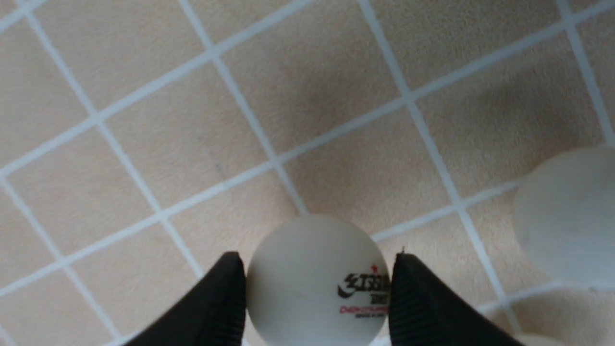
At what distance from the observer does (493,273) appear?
0.489ft

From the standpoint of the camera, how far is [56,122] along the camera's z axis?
15.3 cm

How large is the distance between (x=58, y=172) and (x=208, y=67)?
0.232 ft

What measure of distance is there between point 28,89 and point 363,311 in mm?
135

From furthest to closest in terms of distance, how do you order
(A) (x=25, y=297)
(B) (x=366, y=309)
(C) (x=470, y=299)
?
(A) (x=25, y=297)
(C) (x=470, y=299)
(B) (x=366, y=309)

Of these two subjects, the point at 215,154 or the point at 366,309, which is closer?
the point at 366,309

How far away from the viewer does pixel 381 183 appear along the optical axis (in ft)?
0.474

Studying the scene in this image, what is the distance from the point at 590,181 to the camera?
0.350 feet

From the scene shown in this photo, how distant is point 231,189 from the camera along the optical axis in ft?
0.499

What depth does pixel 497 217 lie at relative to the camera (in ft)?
0.470

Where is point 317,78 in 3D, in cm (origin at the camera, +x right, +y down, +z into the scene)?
(0.3, -3.2, 13.7)

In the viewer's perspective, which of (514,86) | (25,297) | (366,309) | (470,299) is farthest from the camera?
(25,297)

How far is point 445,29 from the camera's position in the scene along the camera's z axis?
128 mm

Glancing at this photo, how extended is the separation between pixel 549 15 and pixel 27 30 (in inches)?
6.39

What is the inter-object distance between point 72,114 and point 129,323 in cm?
8.5

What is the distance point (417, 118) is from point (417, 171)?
0.017m

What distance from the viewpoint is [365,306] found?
0.104 meters

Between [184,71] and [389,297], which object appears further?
[184,71]

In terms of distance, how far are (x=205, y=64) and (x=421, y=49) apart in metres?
0.067

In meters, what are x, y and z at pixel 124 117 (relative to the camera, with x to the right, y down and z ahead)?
(-0.063, -0.021, 0.149)

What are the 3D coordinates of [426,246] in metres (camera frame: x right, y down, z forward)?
(0.040, 0.023, 0.149)

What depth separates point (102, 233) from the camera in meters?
0.165
